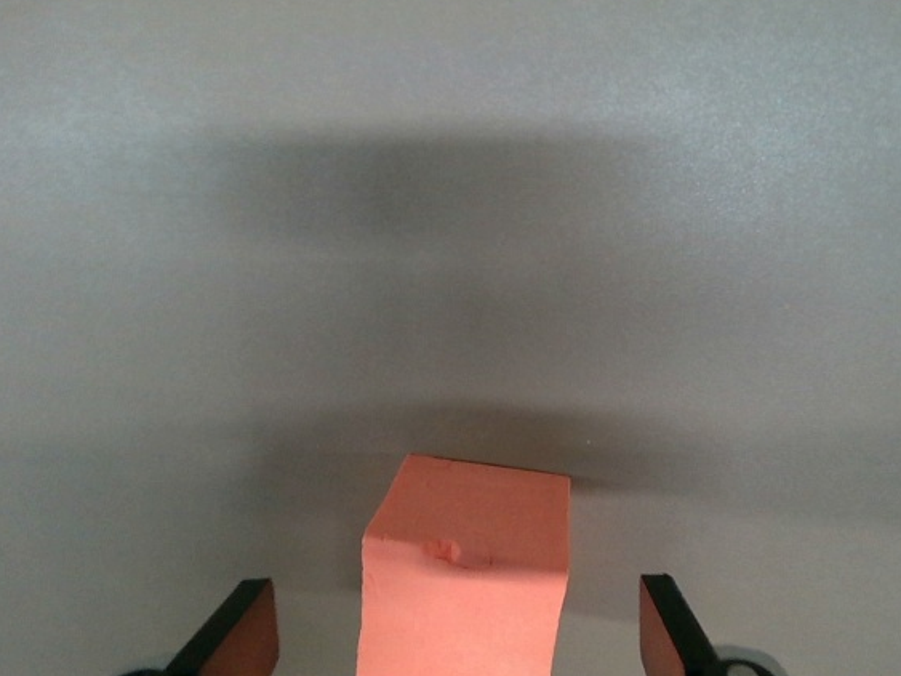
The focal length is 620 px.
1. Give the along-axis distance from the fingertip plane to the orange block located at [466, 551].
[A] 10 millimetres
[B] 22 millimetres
B
